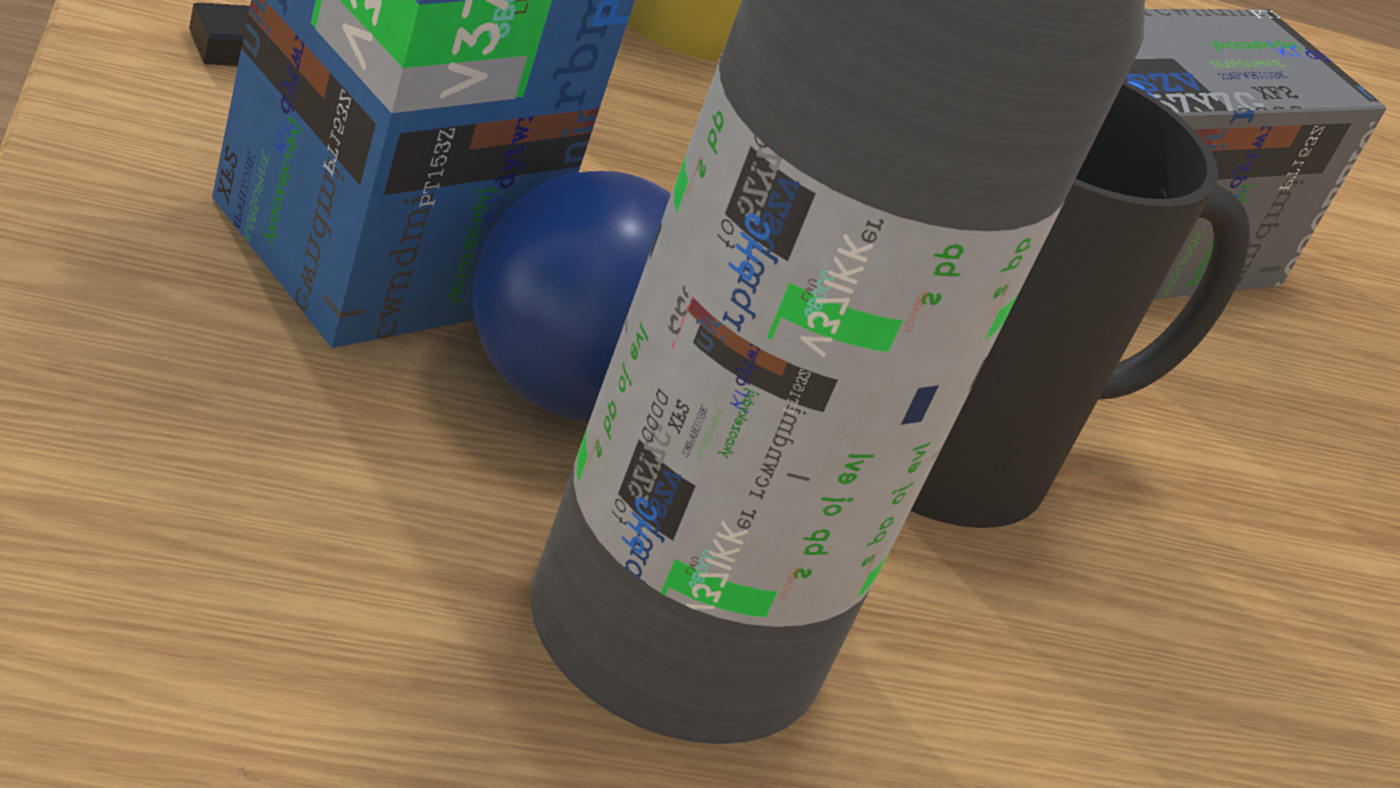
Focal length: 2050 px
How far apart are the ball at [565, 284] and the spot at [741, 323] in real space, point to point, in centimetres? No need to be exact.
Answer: around 11cm
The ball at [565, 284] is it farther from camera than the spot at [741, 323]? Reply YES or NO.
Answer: YES
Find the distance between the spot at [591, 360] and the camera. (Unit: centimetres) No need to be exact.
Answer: around 52cm
